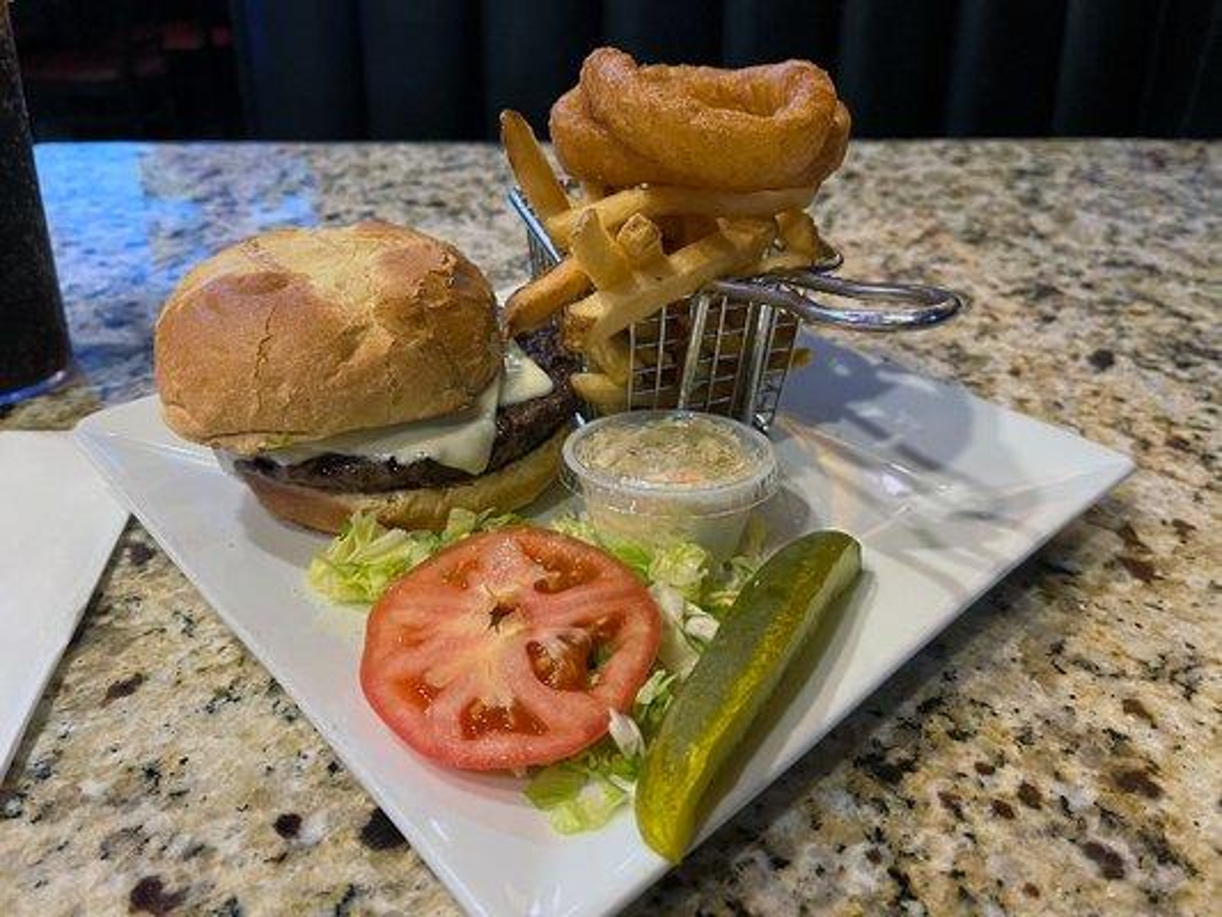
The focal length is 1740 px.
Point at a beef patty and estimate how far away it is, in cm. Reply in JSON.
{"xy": [427, 471], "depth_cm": 56.5}
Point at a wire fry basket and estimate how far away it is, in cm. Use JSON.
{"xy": [743, 331], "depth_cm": 60.3}
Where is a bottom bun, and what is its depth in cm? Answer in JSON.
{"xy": [416, 500], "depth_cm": 56.7}
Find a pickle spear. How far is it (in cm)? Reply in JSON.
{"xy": [737, 682], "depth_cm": 47.0}
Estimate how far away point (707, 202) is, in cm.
57.6
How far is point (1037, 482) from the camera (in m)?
0.589
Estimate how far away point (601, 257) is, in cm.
55.3
